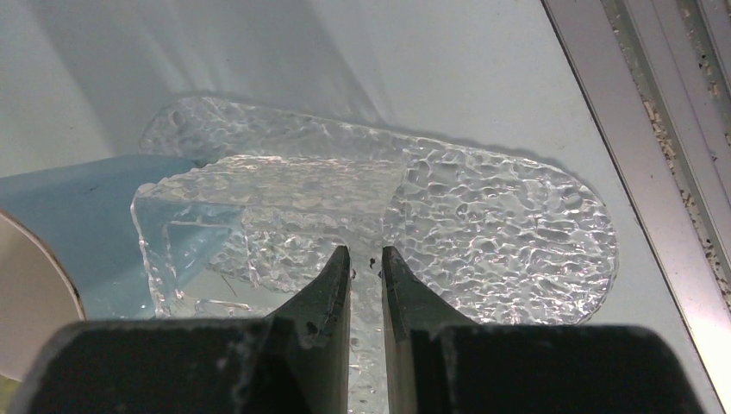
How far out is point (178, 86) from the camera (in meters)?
0.219

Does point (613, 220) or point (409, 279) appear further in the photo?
point (613, 220)

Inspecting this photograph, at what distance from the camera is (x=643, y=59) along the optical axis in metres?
0.183

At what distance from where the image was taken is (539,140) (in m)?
0.185

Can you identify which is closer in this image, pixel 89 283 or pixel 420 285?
pixel 420 285

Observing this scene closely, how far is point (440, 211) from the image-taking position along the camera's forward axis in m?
0.208

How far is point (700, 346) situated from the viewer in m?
0.216

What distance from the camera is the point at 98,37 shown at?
0.723 feet

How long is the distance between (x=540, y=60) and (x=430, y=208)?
0.090 m

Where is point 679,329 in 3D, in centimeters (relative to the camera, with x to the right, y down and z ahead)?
(16.9, 6.5, 19.9)

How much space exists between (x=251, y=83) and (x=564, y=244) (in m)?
0.194

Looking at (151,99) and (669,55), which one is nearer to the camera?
(669,55)

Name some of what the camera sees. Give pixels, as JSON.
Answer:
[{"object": "clear textured acrylic holder", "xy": [484, 216]}]

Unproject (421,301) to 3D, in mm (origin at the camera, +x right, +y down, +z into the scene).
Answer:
(13, 22, 88)

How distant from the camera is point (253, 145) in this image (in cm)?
22.0

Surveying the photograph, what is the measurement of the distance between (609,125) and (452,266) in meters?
0.112

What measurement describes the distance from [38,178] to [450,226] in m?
0.192

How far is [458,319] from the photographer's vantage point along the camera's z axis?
78 mm
